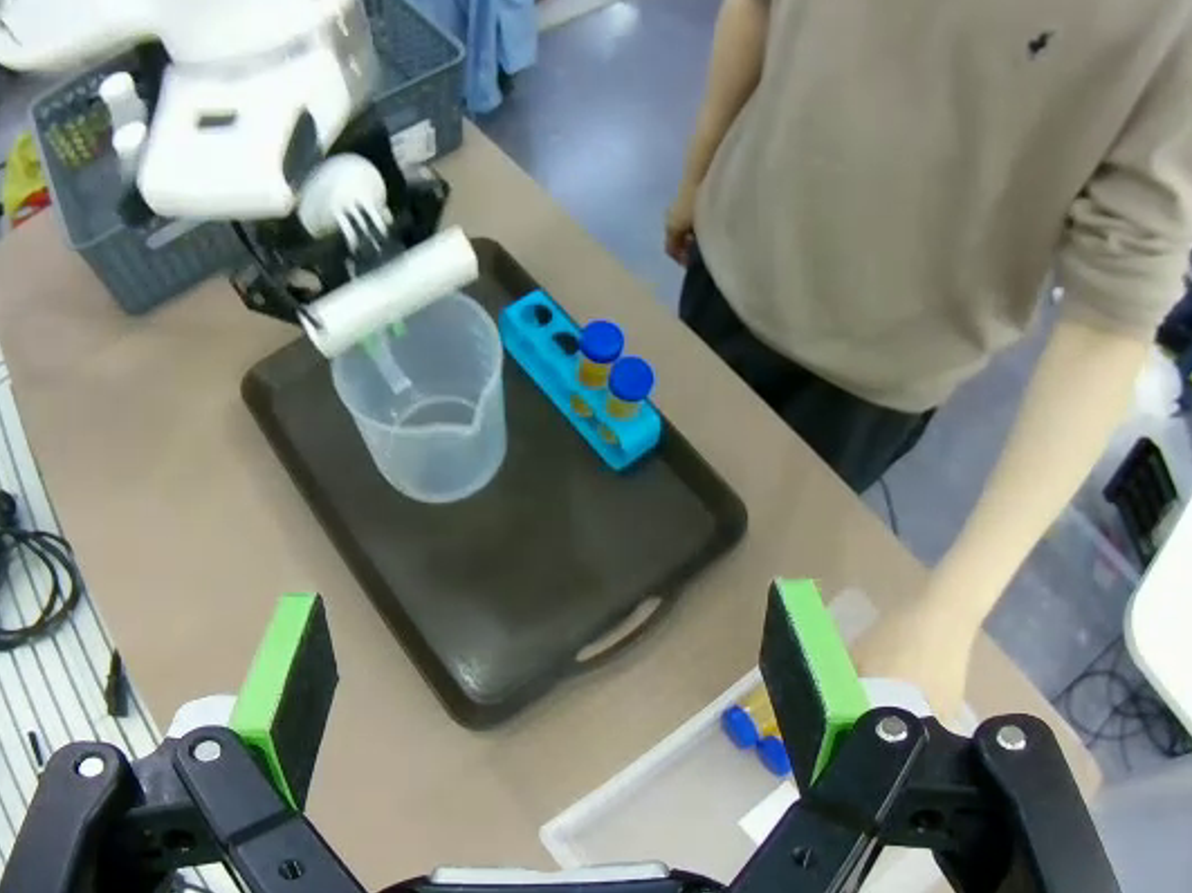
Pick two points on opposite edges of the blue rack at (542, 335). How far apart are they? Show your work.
Real size ≈ 17.6 cm
Opposite edges: (509, 305), (647, 452)
Size in pixels = √((647 - 509)² + (452 - 305)²) = 202 px
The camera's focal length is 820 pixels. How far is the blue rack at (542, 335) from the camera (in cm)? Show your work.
Distance from the camera = focal length · real size / size in pixels = 820 · 17.6 / 202 = 71.4 cm
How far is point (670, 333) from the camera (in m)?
0.762
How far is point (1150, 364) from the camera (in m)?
1.667
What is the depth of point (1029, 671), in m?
1.387
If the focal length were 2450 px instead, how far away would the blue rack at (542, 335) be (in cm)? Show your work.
Distance from the camera = focal length · real size / size in pixels = 2450 · 17.6 / 202 = 213.5 cm
